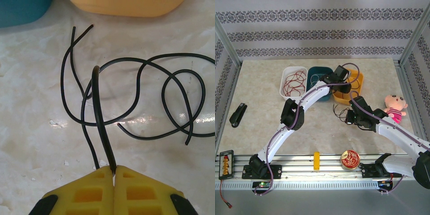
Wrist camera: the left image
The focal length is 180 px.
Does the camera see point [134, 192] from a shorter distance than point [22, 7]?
Yes
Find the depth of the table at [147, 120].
About 192 mm
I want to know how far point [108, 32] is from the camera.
About 209 mm
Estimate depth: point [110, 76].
About 206 mm
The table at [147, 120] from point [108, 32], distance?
About 112 mm
